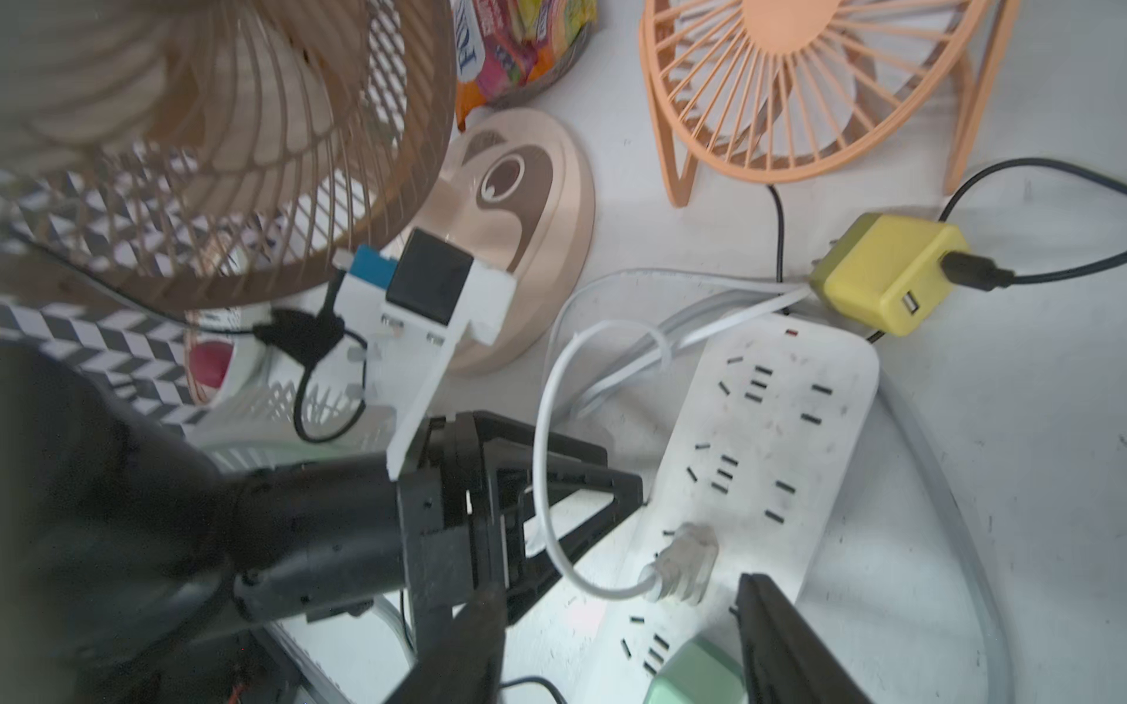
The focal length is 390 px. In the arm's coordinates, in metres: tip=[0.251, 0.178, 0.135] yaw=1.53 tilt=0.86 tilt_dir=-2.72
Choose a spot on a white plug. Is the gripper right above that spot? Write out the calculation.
White plug: at (678, 570)
Going straight down, the gripper lands at: (683, 539)
Gap right in the image ~ -0.002 m
Gap up in the image ~ -0.010 m
Image right, in the arm's axes = (cos(yaw), sin(yaw)) = (cos(1.53), sin(1.53)) = (0.041, 0.999)
Image up, in the arm's axes = (-sin(yaw), cos(yaw)) = (-0.999, 0.041)
Move = gap right * image right + gap up * image up = -0.002 * (0.041, 0.999) + (-0.010) * (-0.999, 0.041) = (0.010, -0.002) m
Target = tip + move = (0.251, 0.178) + (0.010, -0.002) = (0.261, 0.176) m
Distance to move = sqrt(0.010**2 + (-0.002)**2) = 0.010 m
Lined up (within 0.02 m)? 0.010 < 0.02, so yes
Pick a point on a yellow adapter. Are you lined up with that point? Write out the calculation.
Yellow adapter: at (878, 277)
Going straight down, the gripper lands at: (683, 539)
Gap right in the image ~ 0.086 m
Gap up in the image ~ 0.100 m
Image right, in the arm's axes = (cos(yaw), sin(yaw)) = (cos(1.53), sin(1.53)) = (0.041, 0.999)
Image up, in the arm's axes = (-sin(yaw), cos(yaw)) = (-0.999, 0.041)
Move = gap right * image right + gap up * image up = 0.086 * (0.041, 0.999) + 0.100 * (-0.999, 0.041) = (-0.096, 0.090) m
Target = tip + move = (0.251, 0.178) + (-0.096, 0.090) = (0.155, 0.268) m
Distance to move = sqrt((-0.096)**2 + 0.090**2) = 0.132 m
Lined up (within 0.02 m)? 0.132 >= 0.02, so no
